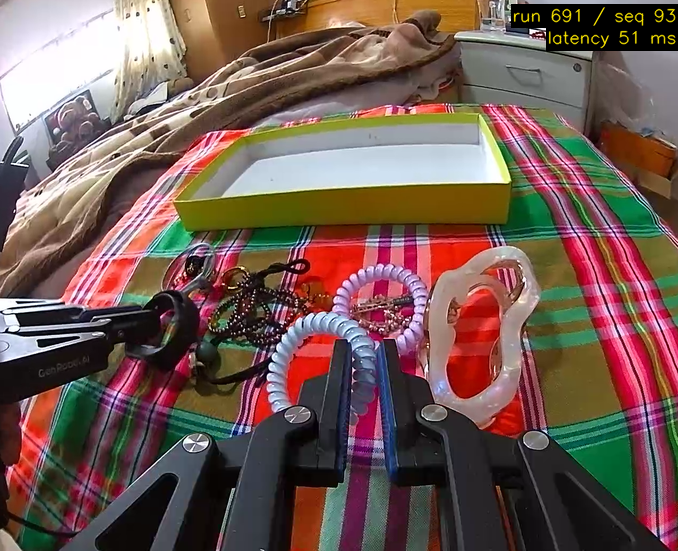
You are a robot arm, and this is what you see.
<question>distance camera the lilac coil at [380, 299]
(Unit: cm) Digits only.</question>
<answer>18.6</answer>
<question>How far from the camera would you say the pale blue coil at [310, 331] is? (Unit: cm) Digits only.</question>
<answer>13.7</answer>
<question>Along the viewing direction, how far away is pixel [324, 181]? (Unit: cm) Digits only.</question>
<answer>29.9</answer>
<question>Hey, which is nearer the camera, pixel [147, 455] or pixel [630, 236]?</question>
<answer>pixel [147, 455]</answer>
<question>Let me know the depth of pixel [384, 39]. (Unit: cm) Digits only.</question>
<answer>93.8</answer>
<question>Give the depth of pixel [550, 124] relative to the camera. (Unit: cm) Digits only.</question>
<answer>32.7</answer>
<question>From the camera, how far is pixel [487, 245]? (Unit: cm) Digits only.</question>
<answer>20.0</answer>
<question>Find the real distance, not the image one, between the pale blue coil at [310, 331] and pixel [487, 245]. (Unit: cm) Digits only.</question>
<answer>13.3</answer>
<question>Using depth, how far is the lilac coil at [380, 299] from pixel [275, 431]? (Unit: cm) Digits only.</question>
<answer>12.4</answer>
